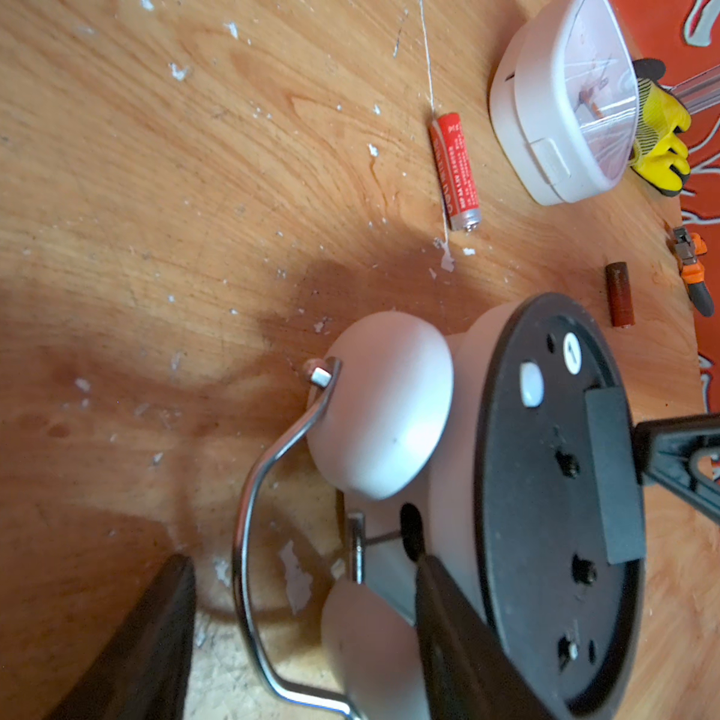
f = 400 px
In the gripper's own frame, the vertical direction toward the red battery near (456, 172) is up.
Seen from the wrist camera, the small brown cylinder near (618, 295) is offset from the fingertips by 23.9 centimetres to the right.
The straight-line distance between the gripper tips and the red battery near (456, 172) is 16.5 centimetres.
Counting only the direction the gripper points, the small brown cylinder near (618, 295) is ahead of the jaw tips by 23.9 centimetres.
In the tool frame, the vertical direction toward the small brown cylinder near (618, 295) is down.
